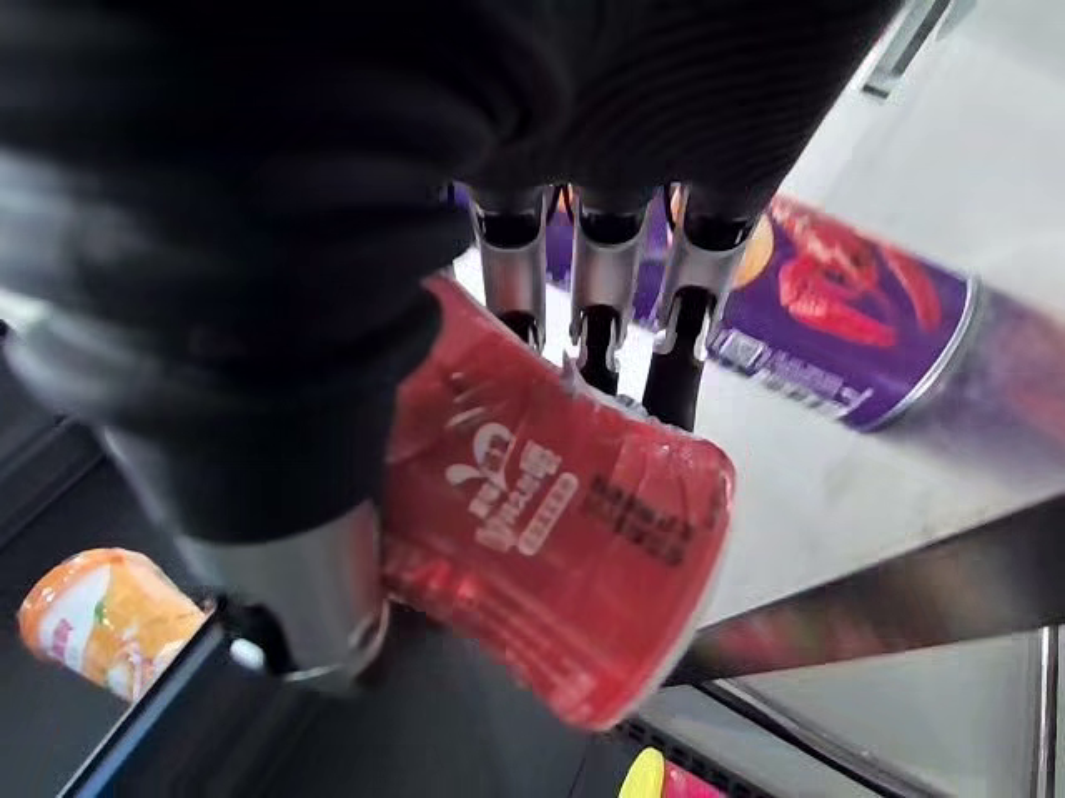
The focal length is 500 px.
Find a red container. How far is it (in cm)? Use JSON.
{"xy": [556, 522], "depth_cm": 8.6}
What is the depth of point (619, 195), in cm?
10.6
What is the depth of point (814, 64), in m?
0.065
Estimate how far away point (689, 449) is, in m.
0.093
